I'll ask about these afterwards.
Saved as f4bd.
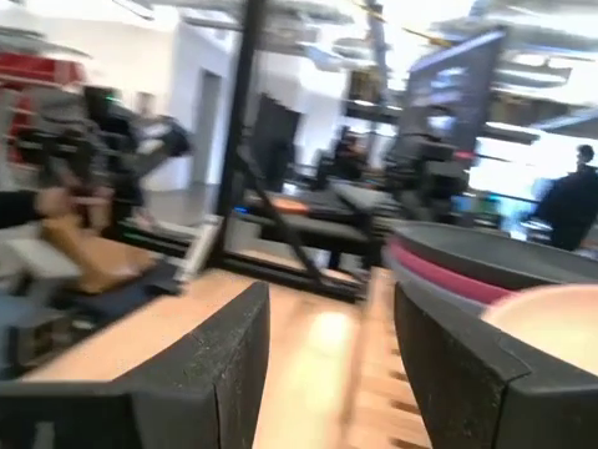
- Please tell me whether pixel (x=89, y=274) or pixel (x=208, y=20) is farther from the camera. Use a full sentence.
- Depth comparison of pixel (x=89, y=274) and pixel (x=208, y=20): the farther is pixel (x=208, y=20).
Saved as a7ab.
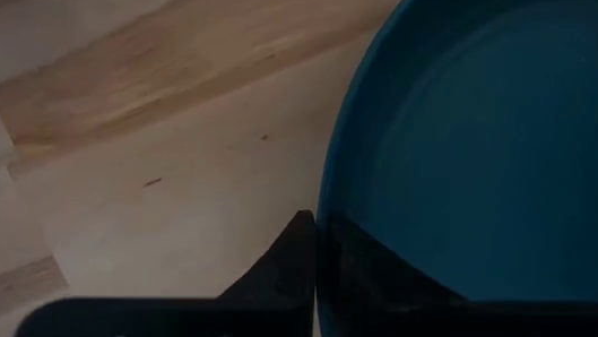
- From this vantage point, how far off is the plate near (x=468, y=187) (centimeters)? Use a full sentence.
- Seen from the camera, the plate near (x=468, y=187) lies at a depth of 12.4 centimeters.
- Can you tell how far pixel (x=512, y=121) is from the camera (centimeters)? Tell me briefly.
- From the lens, pixel (x=512, y=121) is about 12.4 centimeters away.
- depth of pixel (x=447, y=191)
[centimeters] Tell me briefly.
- Pixel (x=447, y=191) sits 12.3 centimeters from the camera.
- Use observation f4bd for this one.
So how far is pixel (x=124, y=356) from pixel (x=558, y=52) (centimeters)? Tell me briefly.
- Straight-line distance, pixel (x=124, y=356) to pixel (x=558, y=52): 540.0 centimeters.
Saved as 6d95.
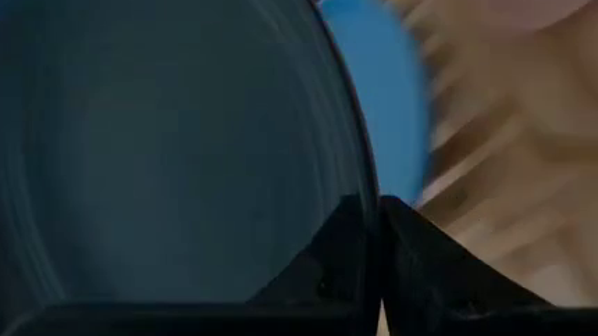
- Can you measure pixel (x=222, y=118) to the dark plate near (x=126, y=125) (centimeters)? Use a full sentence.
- The distance separating pixel (x=222, y=118) and the dark plate near (x=126, y=125) is roughly 4.4 centimeters.
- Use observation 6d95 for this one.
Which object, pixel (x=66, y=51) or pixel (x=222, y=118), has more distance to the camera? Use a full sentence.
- Between pixel (x=222, y=118) and pixel (x=66, y=51), the one that lies farther from the camera is pixel (x=66, y=51).
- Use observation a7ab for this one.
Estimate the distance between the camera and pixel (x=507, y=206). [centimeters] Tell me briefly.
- The distance between the lens and pixel (x=507, y=206) is 12.8 centimeters.
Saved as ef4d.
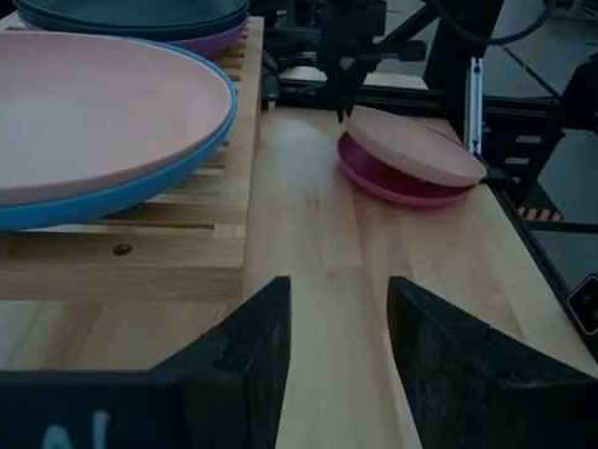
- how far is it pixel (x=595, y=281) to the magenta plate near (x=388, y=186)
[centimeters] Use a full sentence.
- A string stretched from pixel (x=595, y=281) to the magenta plate near (x=388, y=186) would measure 24.1 centimeters.
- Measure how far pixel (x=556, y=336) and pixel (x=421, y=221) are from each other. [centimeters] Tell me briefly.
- distance from pixel (x=556, y=336) to pixel (x=421, y=221) is roughly 18.5 centimeters
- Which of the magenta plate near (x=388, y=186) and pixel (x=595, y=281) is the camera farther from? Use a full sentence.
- Between the magenta plate near (x=388, y=186) and pixel (x=595, y=281), the greater distance from the camera belongs to the magenta plate near (x=388, y=186).
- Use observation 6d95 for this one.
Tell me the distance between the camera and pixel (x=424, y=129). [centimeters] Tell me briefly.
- The camera is separated from pixel (x=424, y=129) by 24.0 centimeters.
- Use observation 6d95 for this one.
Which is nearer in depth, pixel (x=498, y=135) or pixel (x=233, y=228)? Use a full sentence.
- Between pixel (x=498, y=135) and pixel (x=233, y=228), the one that comes first in depth is pixel (x=233, y=228).
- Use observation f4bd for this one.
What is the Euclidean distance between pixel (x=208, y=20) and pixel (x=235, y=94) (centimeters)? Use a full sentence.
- The real-world distance between pixel (x=208, y=20) and pixel (x=235, y=94) is approximately 487.5 centimeters.
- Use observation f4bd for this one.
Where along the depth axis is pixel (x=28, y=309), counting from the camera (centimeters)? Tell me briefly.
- The depth of pixel (x=28, y=309) is 67.3 centimeters.
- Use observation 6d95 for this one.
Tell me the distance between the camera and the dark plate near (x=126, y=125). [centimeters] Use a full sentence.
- The camera sees the dark plate near (x=126, y=125) at a depth of 16.4 centimeters.
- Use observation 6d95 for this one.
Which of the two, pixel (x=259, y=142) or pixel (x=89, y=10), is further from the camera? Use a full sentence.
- Out of pixel (x=259, y=142) and pixel (x=89, y=10), the one further from the camera is pixel (x=89, y=10).
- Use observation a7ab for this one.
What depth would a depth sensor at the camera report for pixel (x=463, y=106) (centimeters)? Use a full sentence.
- Relative to the camera, pixel (x=463, y=106) sits at a depth of 12.0 centimeters.
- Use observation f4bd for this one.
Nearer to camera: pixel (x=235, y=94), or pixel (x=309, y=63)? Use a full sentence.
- Of pixel (x=235, y=94) and pixel (x=309, y=63), nearest the camera position is pixel (x=235, y=94).
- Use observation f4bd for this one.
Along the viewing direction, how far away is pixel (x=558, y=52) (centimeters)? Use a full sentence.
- From where the picture was taken, pixel (x=558, y=52) is about 441.9 centimeters away.
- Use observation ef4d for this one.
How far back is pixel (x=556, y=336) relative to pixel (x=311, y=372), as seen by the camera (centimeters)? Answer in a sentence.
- The distance from the camera to pixel (x=556, y=336) minus the distance to pixel (x=311, y=372) comes out to 5.0 centimeters.
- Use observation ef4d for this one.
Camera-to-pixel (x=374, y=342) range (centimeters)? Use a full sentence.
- The estimated depth of pixel (x=374, y=342) from the camera is 35.4 centimeters.
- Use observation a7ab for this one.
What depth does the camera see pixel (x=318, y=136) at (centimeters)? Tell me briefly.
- Along the camera's viewing axis, pixel (x=318, y=136) is 12.3 centimeters out.
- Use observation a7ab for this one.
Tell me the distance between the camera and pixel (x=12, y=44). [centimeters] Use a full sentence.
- From where the picture was taken, pixel (x=12, y=44) is about 11.1 centimeters away.
